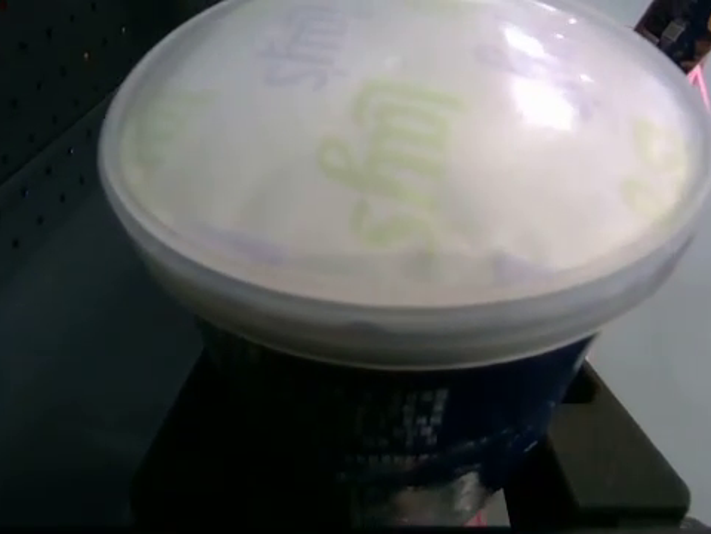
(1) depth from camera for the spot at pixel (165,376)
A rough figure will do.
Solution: 10 inches
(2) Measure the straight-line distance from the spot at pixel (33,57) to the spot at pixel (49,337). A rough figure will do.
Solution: 7 inches
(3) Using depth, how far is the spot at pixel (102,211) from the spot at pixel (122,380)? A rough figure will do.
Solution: 6 inches
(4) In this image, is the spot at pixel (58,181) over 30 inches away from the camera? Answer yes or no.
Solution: no
